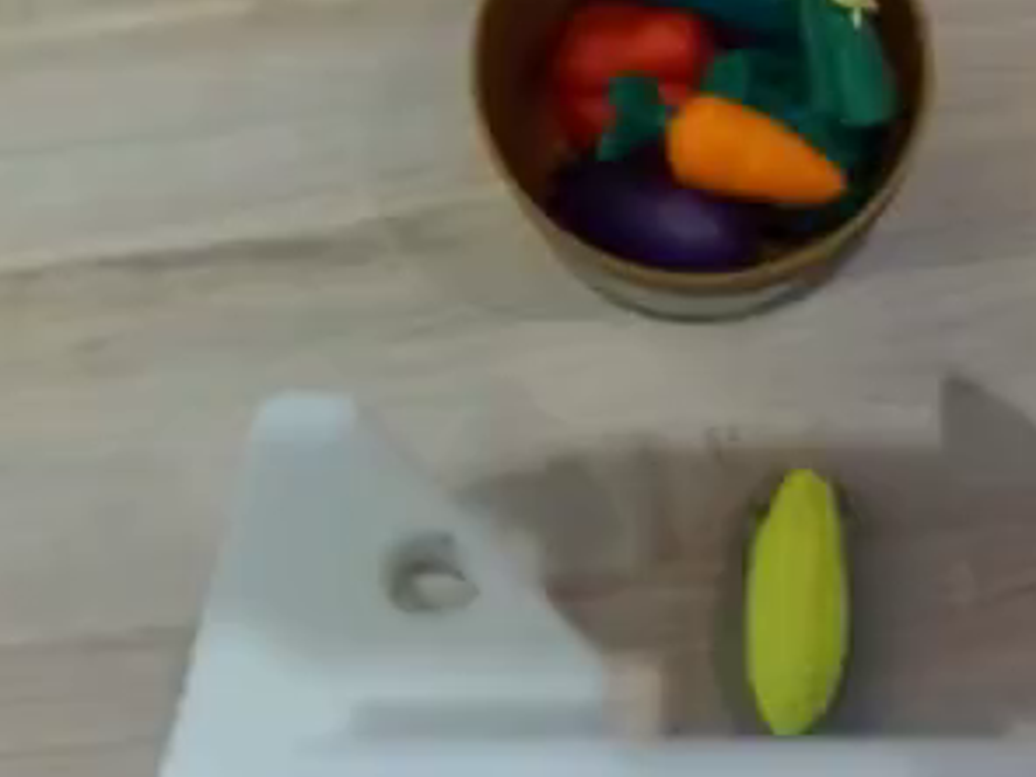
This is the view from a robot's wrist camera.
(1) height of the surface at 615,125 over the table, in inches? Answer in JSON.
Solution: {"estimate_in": 2.4}
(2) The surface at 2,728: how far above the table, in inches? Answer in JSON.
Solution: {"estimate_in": 0.0}
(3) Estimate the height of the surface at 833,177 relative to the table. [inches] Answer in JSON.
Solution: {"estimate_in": 3.2}
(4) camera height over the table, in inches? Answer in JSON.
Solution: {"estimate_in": 18.1}
